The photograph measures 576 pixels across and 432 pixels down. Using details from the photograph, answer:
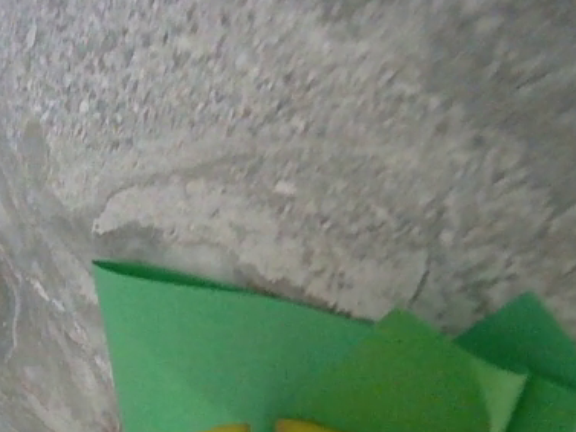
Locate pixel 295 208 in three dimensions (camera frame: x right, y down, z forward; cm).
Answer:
(0.1, -0.1, 8.1)

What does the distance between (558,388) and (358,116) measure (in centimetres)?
3.7

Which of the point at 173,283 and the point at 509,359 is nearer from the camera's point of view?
the point at 509,359

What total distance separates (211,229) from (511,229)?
0.154 feet

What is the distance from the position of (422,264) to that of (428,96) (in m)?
0.019

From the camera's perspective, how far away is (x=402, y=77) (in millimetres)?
67

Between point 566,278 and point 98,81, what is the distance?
81 mm

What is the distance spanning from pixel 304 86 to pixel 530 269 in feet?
0.113

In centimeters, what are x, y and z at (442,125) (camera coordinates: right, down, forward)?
(1.7, -1.0, 6.5)

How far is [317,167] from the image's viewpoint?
77 mm

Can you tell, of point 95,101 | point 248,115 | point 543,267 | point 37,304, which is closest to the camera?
point 543,267

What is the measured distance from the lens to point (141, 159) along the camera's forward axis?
10.1cm

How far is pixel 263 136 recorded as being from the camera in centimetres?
8.2

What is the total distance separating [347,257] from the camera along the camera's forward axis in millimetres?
78

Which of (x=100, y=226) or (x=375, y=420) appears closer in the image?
(x=375, y=420)

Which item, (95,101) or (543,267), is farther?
(95,101)

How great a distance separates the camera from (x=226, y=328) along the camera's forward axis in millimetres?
95

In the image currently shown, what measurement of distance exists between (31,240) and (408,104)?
102 mm

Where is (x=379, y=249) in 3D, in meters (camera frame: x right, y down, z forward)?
(0.011, 0.004, 0.074)

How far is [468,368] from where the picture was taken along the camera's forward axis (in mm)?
68

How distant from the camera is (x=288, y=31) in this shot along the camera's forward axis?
7.5 cm

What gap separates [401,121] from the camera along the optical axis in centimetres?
6.8

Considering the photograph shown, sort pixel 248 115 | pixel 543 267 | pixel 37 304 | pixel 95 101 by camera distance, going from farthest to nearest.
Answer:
pixel 37 304
pixel 95 101
pixel 248 115
pixel 543 267
